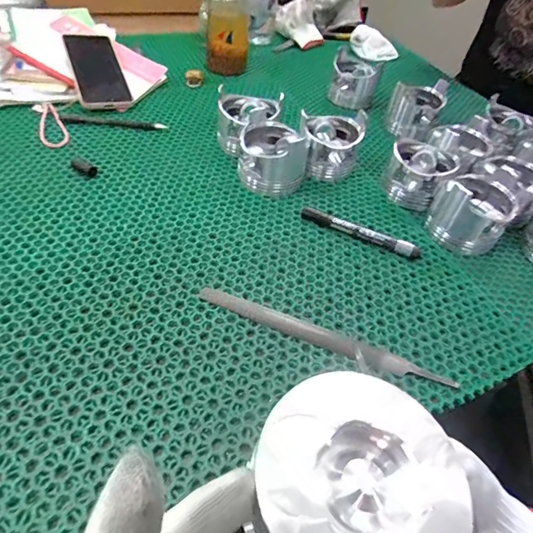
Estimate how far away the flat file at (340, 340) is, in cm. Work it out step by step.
Edges: (199, 291), (459, 388)
Physical size: about 25.7 cm
Size in pixels = sqrt((459 - 199)^2 + (388 - 291)^2) = 278 px
Focal length: about 400 px
Depth = focal length * physical size / size in pixels = 400 * 25.7 / 278 = 37.0 cm
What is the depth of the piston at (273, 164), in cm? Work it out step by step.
Edges: (273, 120), (273, 197)
Physical size: about 10.0 cm
Size in pixels = 197 - 120 = 77 px
Depth = focal length * physical size / size in pixels = 400 * 10.0 / 77 = 51.9 cm
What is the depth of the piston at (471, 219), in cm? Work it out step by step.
Edges: (492, 180), (444, 248)
Physical size: about 10.0 cm
Size in pixels = sqrt((492 - 444)^2 + (248 - 180)^2) = 83 px
Depth = focal length * physical size / size in pixels = 400 * 10.0 / 83 = 48.2 cm
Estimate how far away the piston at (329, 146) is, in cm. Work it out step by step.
Edges: (332, 115), (332, 182)
Physical size: about 9.3 cm
Size in pixels = 182 - 115 = 67 px
Depth = focal length * physical size / size in pixels = 400 * 9.3 / 67 = 55.5 cm
